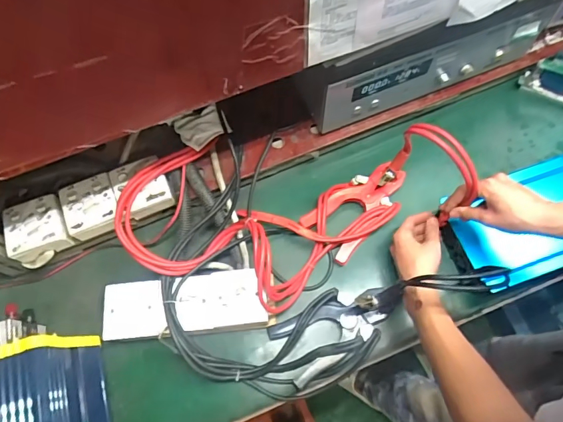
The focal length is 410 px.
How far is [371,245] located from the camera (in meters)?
0.758

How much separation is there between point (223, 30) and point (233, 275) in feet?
1.252

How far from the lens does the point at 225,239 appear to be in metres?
0.697

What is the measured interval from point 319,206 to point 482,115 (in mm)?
407

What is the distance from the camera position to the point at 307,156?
804 mm

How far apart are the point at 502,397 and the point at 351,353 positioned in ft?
0.801

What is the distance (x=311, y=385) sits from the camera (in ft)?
2.152

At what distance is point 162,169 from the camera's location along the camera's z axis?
2.247 ft

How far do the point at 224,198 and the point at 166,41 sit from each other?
1.083 ft

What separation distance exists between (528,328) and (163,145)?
4.508 ft

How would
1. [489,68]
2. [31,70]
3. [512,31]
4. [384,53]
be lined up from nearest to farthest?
[31,70] → [384,53] → [512,31] → [489,68]

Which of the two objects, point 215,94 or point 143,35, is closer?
point 143,35

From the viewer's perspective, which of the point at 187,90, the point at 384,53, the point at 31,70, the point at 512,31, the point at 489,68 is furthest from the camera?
the point at 489,68

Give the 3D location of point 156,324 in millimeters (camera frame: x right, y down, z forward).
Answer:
(-195, 177, 644)

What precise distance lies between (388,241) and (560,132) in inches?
16.92

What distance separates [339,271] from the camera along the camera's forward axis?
739 millimetres

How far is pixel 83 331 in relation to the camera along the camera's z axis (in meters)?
0.719

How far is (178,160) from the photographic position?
68.8cm

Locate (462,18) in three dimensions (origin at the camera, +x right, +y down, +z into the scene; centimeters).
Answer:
(25.1, -26.7, 57.2)

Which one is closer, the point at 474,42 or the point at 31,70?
the point at 31,70

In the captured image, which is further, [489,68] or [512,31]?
[489,68]

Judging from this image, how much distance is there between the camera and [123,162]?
70.5cm

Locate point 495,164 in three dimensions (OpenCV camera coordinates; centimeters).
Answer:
(42.5, -9.2, 81.8)
